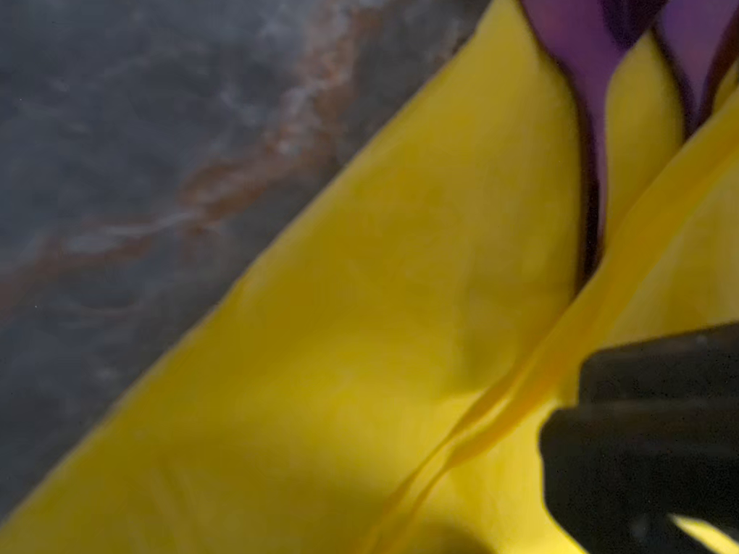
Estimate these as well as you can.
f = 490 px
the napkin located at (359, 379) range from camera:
0.073 m
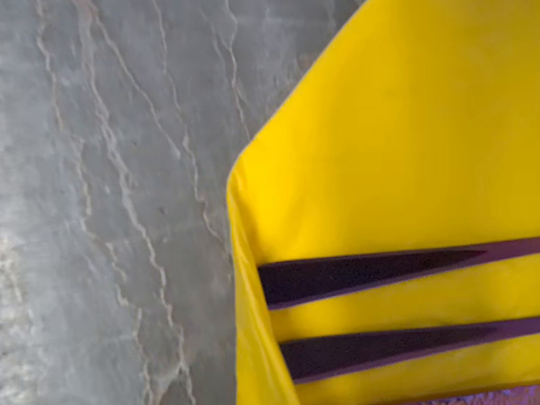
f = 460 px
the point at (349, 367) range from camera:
0.128 m
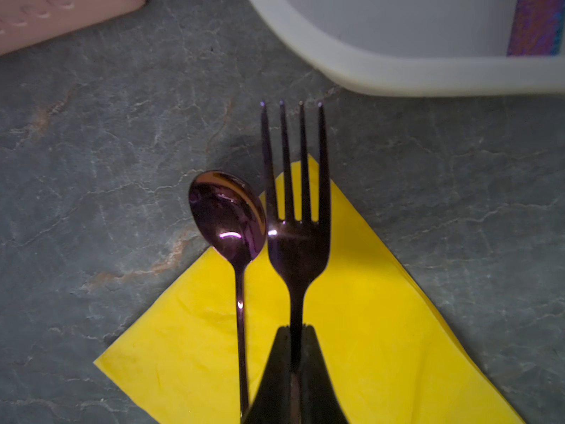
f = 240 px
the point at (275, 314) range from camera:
0.142 m
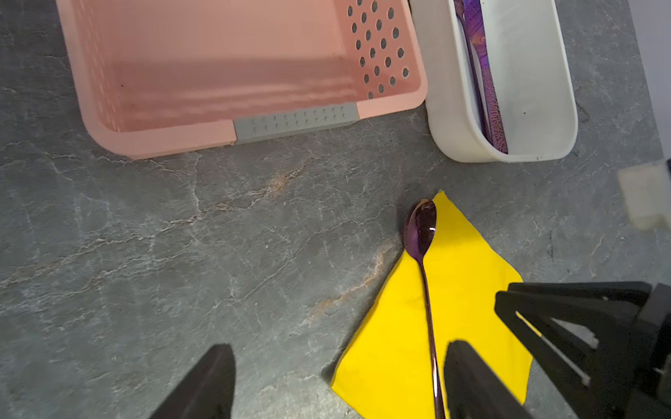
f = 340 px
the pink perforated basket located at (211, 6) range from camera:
0.255 m
